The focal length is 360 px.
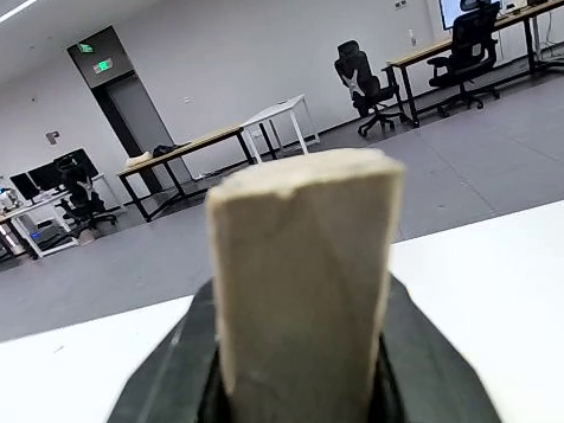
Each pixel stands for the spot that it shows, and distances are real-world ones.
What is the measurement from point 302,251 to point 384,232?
1.3cm

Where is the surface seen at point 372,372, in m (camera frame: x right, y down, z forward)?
(0.015, 0.027, 0.057)

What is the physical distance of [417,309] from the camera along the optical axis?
6.9cm

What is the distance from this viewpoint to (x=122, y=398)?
59 mm

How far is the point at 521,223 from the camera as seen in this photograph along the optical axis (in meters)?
0.397

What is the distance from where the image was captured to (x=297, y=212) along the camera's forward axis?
54 mm

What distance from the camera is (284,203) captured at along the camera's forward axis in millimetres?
54

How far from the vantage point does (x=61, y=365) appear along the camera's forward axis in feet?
1.850

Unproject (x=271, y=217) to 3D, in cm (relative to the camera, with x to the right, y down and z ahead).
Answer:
(-0.1, 0.1, 5.4)

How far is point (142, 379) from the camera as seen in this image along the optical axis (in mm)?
61

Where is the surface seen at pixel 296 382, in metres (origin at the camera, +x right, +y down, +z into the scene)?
(0.002, 0.028, 0.058)

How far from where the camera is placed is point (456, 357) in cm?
5.8

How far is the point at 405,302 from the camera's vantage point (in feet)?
0.231
